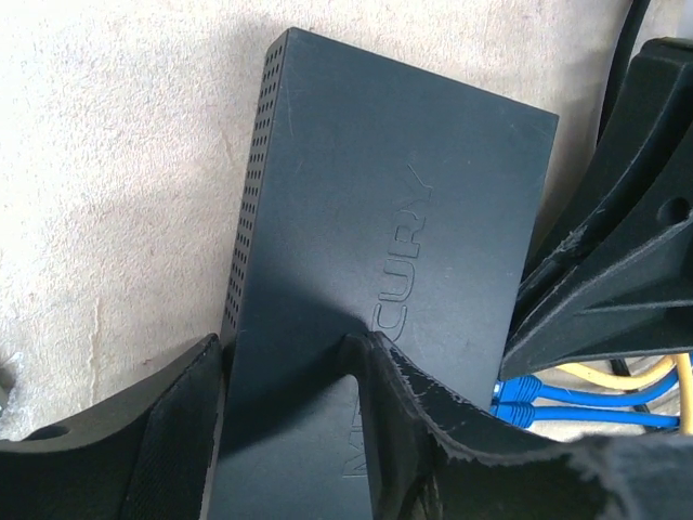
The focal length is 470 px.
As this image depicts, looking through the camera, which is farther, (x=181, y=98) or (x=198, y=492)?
(x=181, y=98)

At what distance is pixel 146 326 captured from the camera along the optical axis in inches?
5.69

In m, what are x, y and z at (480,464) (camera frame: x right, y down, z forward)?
(0.014, 0.021, 0.048)

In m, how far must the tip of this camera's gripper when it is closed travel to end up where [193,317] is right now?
0.04

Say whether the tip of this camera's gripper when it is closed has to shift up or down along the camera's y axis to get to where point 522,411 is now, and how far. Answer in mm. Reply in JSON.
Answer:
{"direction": "down", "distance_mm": 37}

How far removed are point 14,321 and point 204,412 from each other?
6.5 centimetres

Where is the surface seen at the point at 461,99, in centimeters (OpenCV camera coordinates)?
(3.6, -5.0, 14.8)

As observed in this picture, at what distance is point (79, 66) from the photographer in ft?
0.40

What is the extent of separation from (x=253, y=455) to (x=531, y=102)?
0.18 meters

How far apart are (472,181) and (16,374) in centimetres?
15.2

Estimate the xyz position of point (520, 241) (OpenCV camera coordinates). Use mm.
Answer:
(61, -7, 166)

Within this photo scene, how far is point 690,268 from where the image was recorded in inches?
6.80

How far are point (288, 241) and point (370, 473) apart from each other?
0.07 meters

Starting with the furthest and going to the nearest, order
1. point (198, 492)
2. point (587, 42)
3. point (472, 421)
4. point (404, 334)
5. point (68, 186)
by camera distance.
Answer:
point (587, 42) → point (404, 334) → point (68, 186) → point (198, 492) → point (472, 421)

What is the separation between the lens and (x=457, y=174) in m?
0.15

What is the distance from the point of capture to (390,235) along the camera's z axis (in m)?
0.15

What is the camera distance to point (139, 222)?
0.452 ft

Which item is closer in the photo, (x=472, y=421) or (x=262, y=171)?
(x=472, y=421)

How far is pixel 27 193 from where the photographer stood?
12.3 cm

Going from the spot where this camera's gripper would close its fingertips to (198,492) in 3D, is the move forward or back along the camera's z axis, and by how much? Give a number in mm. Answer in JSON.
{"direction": "back", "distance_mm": 43}

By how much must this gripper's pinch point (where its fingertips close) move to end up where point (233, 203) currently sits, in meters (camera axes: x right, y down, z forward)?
(-0.021, -0.044, 0.003)

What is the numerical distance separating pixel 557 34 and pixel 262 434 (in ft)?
0.65

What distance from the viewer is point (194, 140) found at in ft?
0.46

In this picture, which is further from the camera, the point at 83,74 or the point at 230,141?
the point at 230,141

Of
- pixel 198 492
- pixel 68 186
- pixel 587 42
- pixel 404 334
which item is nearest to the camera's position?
pixel 198 492

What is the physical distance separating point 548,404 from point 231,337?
163mm

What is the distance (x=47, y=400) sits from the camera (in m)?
0.13
